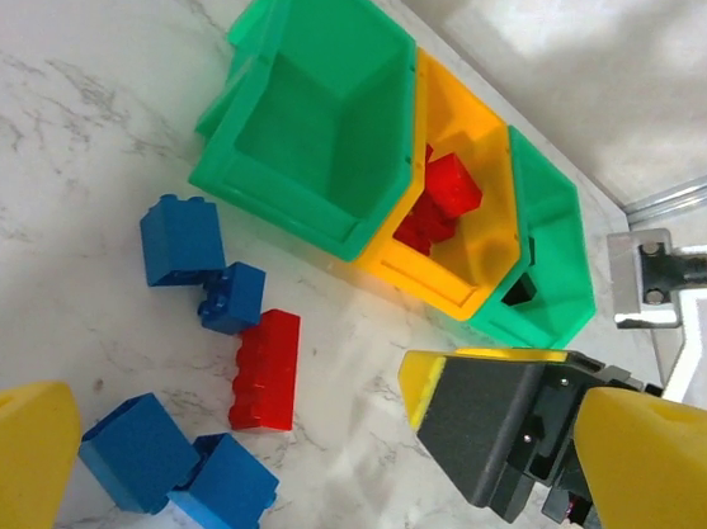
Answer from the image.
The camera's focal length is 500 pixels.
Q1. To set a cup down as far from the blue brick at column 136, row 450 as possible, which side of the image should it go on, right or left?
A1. right

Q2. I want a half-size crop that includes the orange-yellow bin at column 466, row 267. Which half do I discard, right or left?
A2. left

